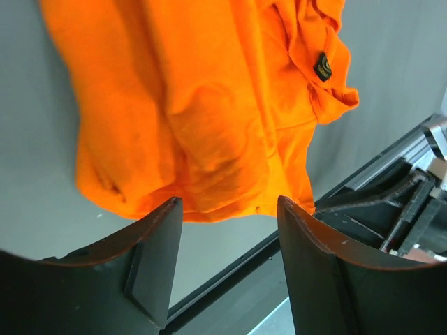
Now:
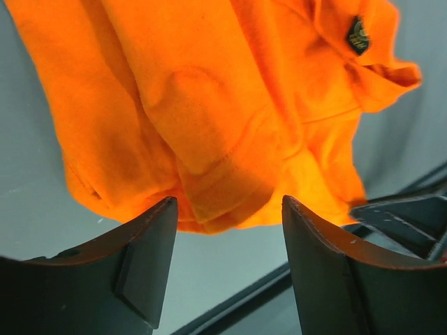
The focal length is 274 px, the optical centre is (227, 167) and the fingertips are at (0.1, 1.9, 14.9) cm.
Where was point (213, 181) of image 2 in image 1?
[222, 177]
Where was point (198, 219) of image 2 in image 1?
[204, 209]
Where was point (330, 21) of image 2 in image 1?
[302, 53]
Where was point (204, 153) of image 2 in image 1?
[217, 154]
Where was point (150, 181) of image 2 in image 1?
[158, 178]
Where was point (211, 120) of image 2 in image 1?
[224, 128]
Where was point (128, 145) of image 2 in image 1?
[146, 145]
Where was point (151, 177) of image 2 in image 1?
[159, 174]
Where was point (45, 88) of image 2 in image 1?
[77, 92]
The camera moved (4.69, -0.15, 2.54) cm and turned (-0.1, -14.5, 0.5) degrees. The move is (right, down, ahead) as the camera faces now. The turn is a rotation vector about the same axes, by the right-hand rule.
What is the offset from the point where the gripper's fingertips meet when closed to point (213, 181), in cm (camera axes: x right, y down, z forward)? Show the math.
Same point in image 1: (222, 177)
Lens distortion: small
With the camera's turn undone = (222, 177) rotated by (0.1, 14.5, -0.5) degrees = (293, 177)
Parallax in x = 293 − 213 = 80 px
Pixels from centre = 293 − 227 = 66 px
Depth = (focal length × move right − pixels from centre × move ahead) / parallax = (274 × 4.69 − 66 × 2.54) / 80 = (1285.06 − 167.64) / 80 = 1117.42 / 80 = 14.0 cm
Right of the camera = (x − centre x) × depth / focal length = (213 − 227) × 14.0 / 274 = -0.7 cm
Down from the camera = (y − centre y) × depth / focal length = (181 − 167) × 14.0 / 274 = 0.7 cm
Offset = (right, down, depth) − fingertips = (-0.7, 0.7, 14.0) − (0.1, 1.9, 14.9) = (-0.8, -1.2, -0.9) cm
Is that point where the fingertips would close? maybe
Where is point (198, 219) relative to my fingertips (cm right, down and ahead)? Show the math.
Same point in image 1: (204, 209)
Lens distortion: small
With the camera's turn undone = (204, 209) rotated by (0.1, 14.5, -0.5) degrees = (274, 209)
Parallax in x = 274 − 198 = 76 px
Pixels from centre = 274 − 227 = 47 px
Depth = (focal length × move right − pixels from centre × move ahead) / parallax = (274 × 4.69 − 47 × 2.54) / 76 = (1285.06 − 119.38) / 76 = 1165.68 / 76 = 15.3 cm
Right of the camera = (x − centre x) × depth / focal length = (198 − 227) × 15.3 / 274 = -1.6 cm
Down from the camera = (y − centre y) × depth / focal length = (219 − 167) × 15.3 / 274 = 2.9 cm
Offset = (right, down, depth) − fingertips = (-1.6, 2.9, 15.3) − (0.1, 1.9, 14.9) = (-1.7, 1.0, 0.4) cm
Is that point where the fingertips would close? yes
